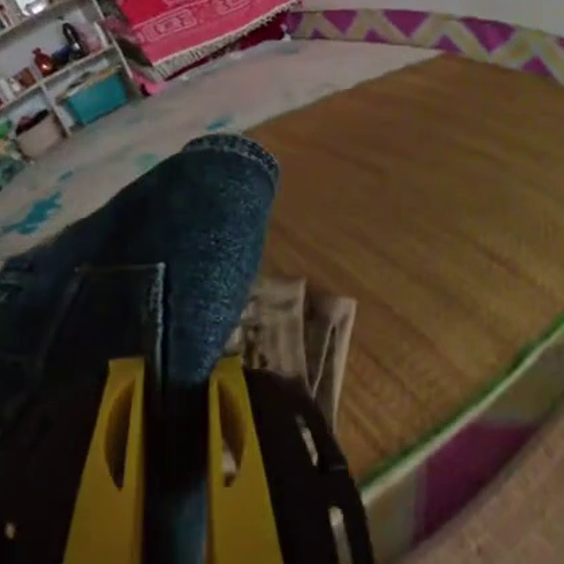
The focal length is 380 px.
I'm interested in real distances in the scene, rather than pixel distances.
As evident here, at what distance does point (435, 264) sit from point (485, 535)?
1.050 ft

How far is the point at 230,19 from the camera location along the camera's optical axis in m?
1.690

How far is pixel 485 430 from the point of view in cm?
32.3

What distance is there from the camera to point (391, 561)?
254 mm

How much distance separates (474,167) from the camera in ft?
2.096

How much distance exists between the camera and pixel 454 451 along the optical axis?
314 millimetres

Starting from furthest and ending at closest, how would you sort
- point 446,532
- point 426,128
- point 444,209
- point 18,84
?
point 18,84
point 426,128
point 444,209
point 446,532

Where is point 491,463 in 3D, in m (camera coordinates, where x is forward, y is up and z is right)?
(0.298, -0.148, 0.198)

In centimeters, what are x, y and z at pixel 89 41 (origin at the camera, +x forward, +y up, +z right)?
(168.6, 135.7, -91.9)

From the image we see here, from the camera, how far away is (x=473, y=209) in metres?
0.557

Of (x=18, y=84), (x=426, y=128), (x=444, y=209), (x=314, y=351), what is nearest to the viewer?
(x=314, y=351)

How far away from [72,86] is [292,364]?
2.173m

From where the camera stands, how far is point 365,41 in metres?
1.562

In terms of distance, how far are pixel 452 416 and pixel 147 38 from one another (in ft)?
6.358

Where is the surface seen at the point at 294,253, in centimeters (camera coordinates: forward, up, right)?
(55.2, 4.0, 1.8)

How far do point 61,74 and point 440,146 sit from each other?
1.967 meters

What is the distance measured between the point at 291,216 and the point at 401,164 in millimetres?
236

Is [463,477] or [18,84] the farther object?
[18,84]

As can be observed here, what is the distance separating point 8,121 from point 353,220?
6.756ft

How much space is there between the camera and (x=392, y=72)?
1.125 m

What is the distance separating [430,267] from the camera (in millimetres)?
485

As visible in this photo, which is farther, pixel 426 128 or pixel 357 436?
pixel 426 128

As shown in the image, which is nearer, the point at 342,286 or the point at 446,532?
the point at 446,532
